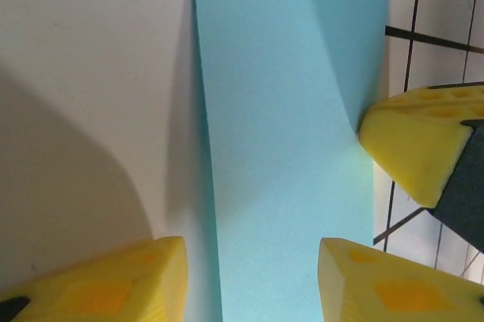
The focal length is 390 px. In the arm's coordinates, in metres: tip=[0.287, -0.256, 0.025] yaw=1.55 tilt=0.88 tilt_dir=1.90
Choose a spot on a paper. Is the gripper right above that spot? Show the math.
Paper: pixel (286, 102)
Going straight down, the gripper lands at: (205, 234)
Error right in the picture: about 0.033 m
Error up in the picture: about 0.032 m
Picture right, in the arm's axes = (cos(yaw), sin(yaw)) = (cos(1.55), sin(1.55)) = (0.021, 1.000)
Picture up, in the arm's axes = (-sin(yaw), cos(yaw)) = (-1.000, 0.021)
Move = error right * picture right + error up * picture up = 0.033 * (0.021, 1.000) + 0.032 * (-1.000, 0.021) = (-0.031, 0.034) m
Goal = tip + move = (0.287, -0.256) + (-0.031, 0.034) = (0.256, -0.222) m
Distance to move = sqrt((-0.031)^2 + 0.034^2) = 0.046 m
Lined up (within 0.02 m)? 0.046 >= 0.02, so no
